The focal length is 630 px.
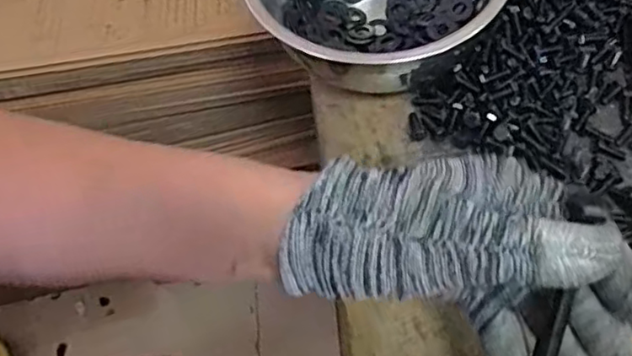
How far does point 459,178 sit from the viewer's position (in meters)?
0.230

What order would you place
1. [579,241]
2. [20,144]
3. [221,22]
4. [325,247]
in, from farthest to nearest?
[221,22] → [20,144] → [325,247] → [579,241]

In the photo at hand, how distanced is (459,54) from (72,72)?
41.5 cm

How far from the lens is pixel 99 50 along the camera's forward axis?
0.642 meters

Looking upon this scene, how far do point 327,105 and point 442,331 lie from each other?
0.538ft

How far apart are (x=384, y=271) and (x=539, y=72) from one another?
238 millimetres

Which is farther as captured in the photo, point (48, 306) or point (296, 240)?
point (48, 306)

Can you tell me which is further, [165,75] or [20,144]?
[165,75]

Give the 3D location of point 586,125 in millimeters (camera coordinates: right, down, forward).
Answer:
(173, -33, 381)

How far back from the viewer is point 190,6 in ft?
2.175

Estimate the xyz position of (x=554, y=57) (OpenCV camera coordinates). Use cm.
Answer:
(15.9, -8.0, 39.8)

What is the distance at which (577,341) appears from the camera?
24.5cm

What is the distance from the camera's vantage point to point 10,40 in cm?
67.8

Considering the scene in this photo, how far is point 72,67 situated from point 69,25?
59 millimetres

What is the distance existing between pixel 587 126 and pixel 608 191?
0.047 m

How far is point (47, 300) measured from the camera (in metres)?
1.189

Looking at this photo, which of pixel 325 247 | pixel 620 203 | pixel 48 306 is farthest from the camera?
pixel 48 306

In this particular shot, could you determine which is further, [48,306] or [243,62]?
[48,306]

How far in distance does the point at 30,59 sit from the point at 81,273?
415 millimetres

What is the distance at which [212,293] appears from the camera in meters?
1.163

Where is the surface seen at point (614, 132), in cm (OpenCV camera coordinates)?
(19.0, -2.8, 37.7)

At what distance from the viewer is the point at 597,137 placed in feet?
1.236

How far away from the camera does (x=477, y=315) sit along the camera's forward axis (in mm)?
270
